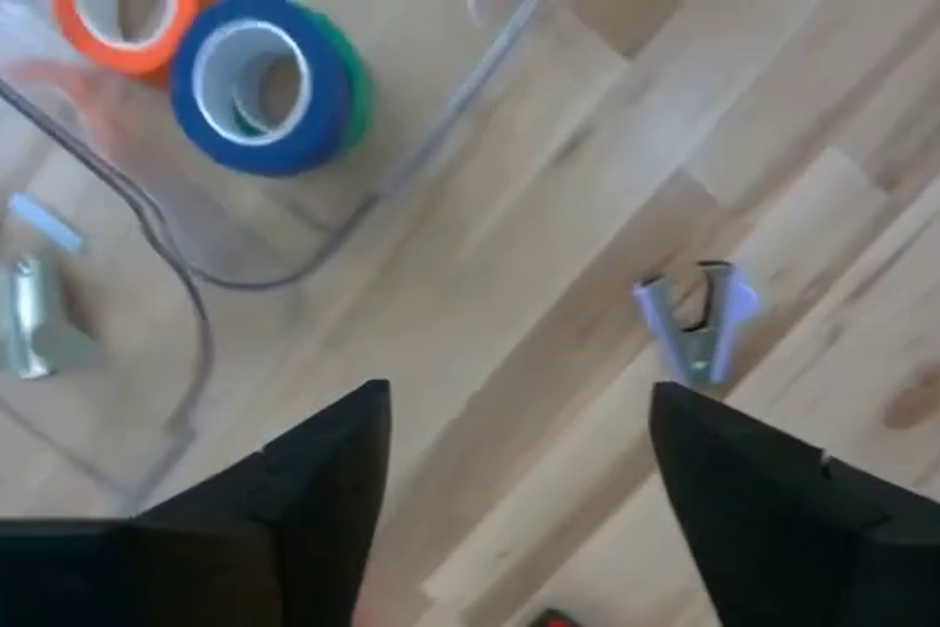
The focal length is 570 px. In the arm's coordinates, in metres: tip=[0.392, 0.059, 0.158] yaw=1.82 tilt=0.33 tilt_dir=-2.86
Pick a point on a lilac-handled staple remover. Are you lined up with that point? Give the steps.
Lilac-handled staple remover: at (697, 345)
Where the gripper would land: (497, 352)
Gap right in the image ≈ 0.086 m
Gap up in the image ≈ 0.004 m
Image right, in the arm's axes = (cos(yaw), sin(yaw)) = (cos(1.82), sin(1.82)) = (-0.247, 0.969)
Image up, in the arm's axes = (-sin(yaw), cos(yaw)) = (-0.969, -0.247)
Move = gap right × image right + gap up × image up = 0.086 × (-0.247, 0.969) + 0.004 × (-0.969, -0.247) = (-0.025, 0.082) m
Target = tip + move = (0.392, 0.059) + (-0.025, 0.082) = (0.367, 0.141) m
Length of the move = √((-0.025)² + 0.082²) = 0.086 m
Lined up (within 0.02 m)? 0.086 ≥ 0.02, so no
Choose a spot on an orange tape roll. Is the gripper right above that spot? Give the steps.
Orange tape roll: at (112, 46)
Where the gripper would land: (497, 352)
Gap right in the image ≈ -0.156 m
Gap up in the image ≈ 0.125 m
Image right, in the arm's axes = (cos(yaw), sin(yaw)) = (cos(1.82), sin(1.82)) = (-0.247, 0.969)
Image up, in the arm's axes = (-sin(yaw), cos(yaw)) = (-0.969, -0.247)
Move = gap right × image right + gap up × image up = -0.156 × (-0.247, 0.969) + 0.125 × (-0.969, -0.247) = (-0.083, -0.182) m
Target = tip + move = (0.392, 0.059) + (-0.083, -0.182) = (0.309, -0.123) m
Length of the move = √((-0.083)² + (-0.182)²) = 0.200 m
Lined up (within 0.02 m)? 0.200 ≥ 0.02, so no
